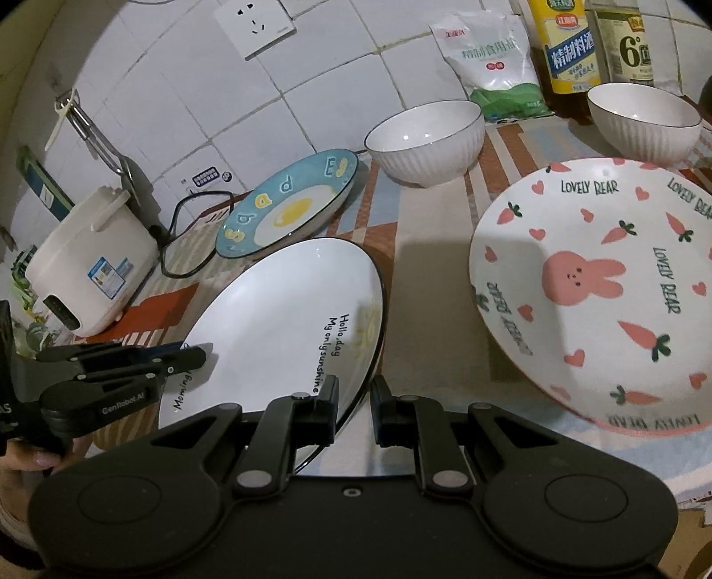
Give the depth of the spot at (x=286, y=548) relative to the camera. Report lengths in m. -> 0.041 metres
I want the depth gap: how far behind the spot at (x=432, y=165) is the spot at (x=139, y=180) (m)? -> 0.276 metres
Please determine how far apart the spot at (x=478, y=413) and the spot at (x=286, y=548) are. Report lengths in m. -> 0.063 metres
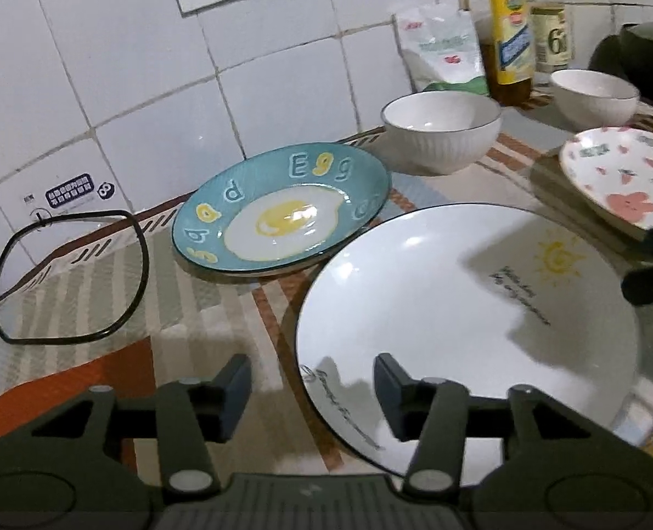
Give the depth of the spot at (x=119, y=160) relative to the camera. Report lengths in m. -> 0.409 metres
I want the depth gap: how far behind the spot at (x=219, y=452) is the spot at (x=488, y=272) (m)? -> 0.047 metres
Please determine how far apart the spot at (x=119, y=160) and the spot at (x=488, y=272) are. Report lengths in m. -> 0.391 metres
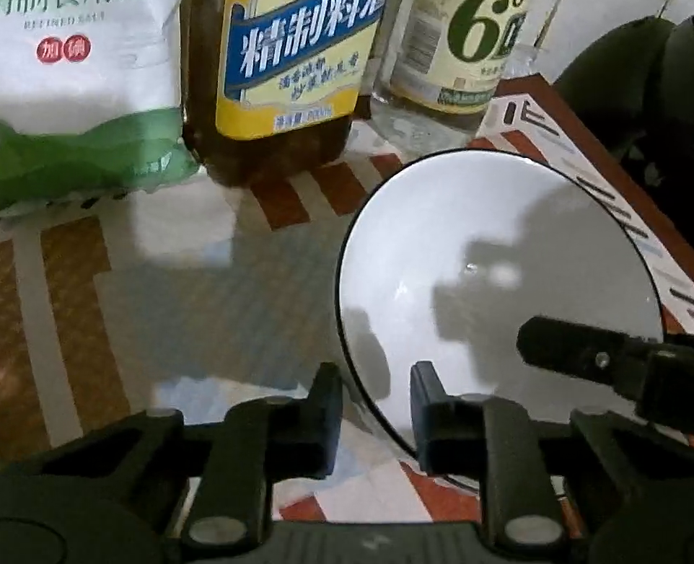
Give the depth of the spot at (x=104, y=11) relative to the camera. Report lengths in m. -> 0.172 metres
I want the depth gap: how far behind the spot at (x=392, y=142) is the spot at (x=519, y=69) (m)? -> 0.076 metres
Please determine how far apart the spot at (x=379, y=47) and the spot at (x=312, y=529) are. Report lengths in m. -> 0.250 metres
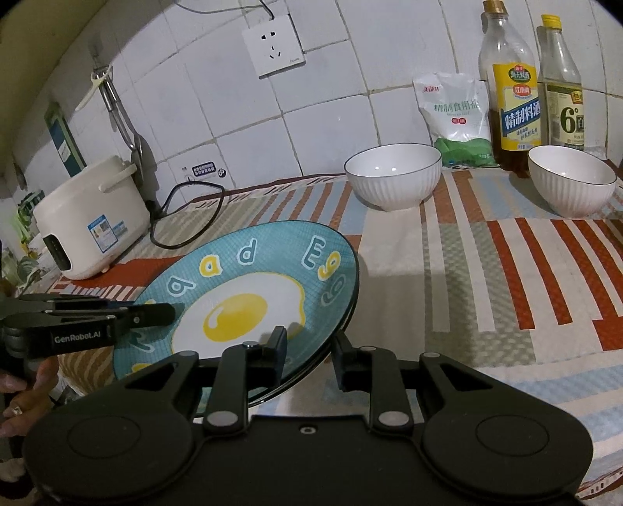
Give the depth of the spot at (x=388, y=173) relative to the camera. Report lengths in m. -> 0.360 metres
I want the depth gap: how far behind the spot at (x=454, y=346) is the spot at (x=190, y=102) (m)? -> 0.287 metres
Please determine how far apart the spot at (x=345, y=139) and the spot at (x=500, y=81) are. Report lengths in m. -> 0.274 metres
